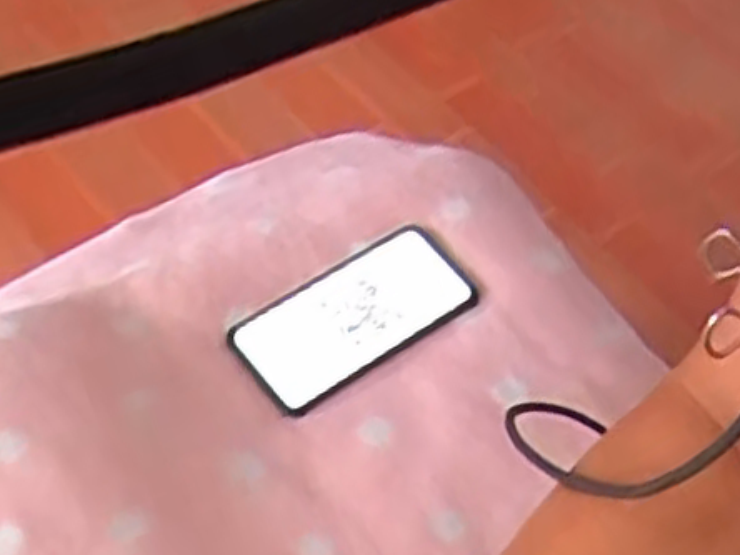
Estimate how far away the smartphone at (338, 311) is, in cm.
72.9
